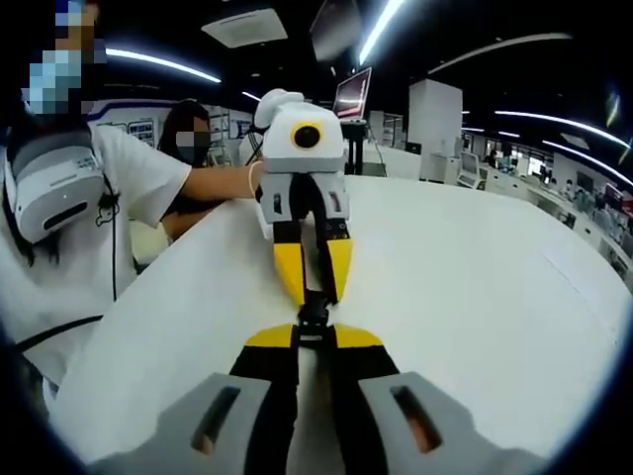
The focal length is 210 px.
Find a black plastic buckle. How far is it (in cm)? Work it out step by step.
Position in the image: (313, 314)
Endpoints: (297, 317), (328, 321)
Span in the image = sqrt((328 - 297)^2 + (321 - 317)^2) = 31 px
Real span: about 2.2 cm
Distance = focal length * real span / span in the image = 210 * 2.2 / 31 = 14.9 cm
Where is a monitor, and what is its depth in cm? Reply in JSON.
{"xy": [352, 91], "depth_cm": 75.8}
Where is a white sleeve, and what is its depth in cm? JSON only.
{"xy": [152, 177], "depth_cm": 29.2}
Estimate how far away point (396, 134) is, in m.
4.800
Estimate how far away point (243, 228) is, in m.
0.282
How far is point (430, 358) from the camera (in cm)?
10.7
